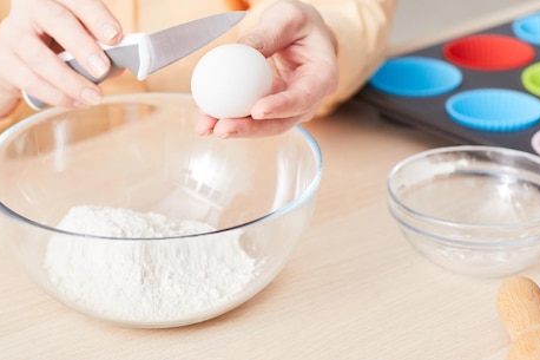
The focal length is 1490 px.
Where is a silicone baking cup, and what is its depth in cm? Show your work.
Pixel: (416, 77)
Edge pixels: (369, 79), (461, 77)
Size in the image = √((461 − 369)² + (79 − 77)²) = 92 px
Actual size ≈ 6.9 cm
Distance = focal length × actual size / size in the image = 1490 × 6.9 / 92 = 111.8 cm
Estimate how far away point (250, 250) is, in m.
0.857
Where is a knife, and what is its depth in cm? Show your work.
Pixel: (153, 47)
Edge pixels: (24, 95), (245, 12)
Size in the image = √((245 − 24)² + (95 − 12)²) = 236 px
Actual size ≈ 14.1 cm
Distance = focal length × actual size / size in the image = 1490 × 14.1 / 236 = 89.0 cm
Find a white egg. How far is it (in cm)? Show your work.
Pixel: (230, 80)
Edge pixels: (195, 102), (265, 59)
Size in the image = √((265 − 195)² + (102 − 59)²) = 82 px
Actual size ≈ 4.9 cm
Distance = focal length × actual size / size in the image = 1490 × 4.9 / 82 = 89.0 cm
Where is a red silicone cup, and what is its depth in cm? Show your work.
Pixel: (488, 52)
Edge pixels: (443, 51), (534, 53)
Size in the image = √((534 − 443)² + (53 − 51)²) = 91 px
Actual size ≈ 7.1 cm
Distance = focal length × actual size / size in the image = 1490 × 7.1 / 91 = 116.3 cm
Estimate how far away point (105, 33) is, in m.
0.893
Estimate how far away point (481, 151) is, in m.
0.988
